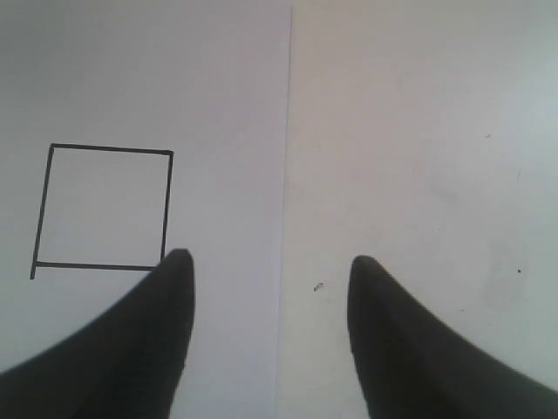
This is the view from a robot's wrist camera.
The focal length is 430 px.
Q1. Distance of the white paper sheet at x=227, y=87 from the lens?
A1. 328 millimeters

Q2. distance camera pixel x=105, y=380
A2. 63 millimeters

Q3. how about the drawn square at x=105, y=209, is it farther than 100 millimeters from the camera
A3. Yes

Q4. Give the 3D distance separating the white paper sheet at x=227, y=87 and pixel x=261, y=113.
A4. 33 millimeters

